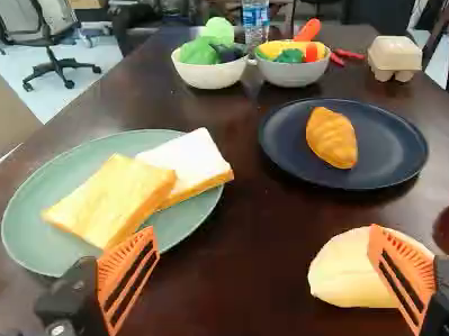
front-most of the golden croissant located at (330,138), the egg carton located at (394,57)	the golden croissant
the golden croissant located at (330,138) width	7 cm
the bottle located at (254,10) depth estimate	62 cm
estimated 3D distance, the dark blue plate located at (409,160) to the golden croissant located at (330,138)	12 cm
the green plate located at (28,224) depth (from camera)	30 cm
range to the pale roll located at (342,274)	21 cm
